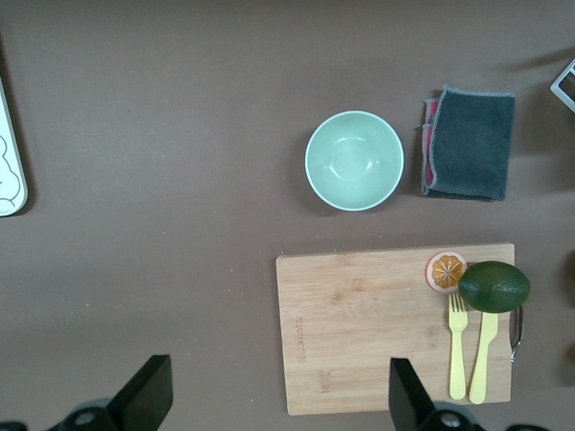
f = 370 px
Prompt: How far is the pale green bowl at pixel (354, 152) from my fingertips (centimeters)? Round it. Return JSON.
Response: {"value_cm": 37}

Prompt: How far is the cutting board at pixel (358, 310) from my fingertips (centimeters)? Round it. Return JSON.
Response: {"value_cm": 37}

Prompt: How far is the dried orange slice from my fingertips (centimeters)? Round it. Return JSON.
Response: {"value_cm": 39}

